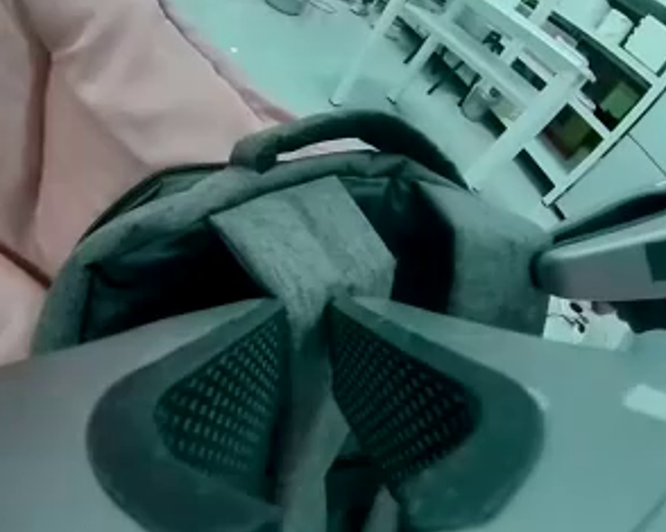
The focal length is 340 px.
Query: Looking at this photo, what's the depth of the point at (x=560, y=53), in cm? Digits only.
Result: 78.0
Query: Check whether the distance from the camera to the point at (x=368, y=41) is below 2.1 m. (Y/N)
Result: Y
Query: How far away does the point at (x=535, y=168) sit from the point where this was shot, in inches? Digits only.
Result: 94.2
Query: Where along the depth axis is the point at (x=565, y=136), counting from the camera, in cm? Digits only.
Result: 224.1
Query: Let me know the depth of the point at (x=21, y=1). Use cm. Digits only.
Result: 10.2
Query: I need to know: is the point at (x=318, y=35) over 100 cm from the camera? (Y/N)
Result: Y
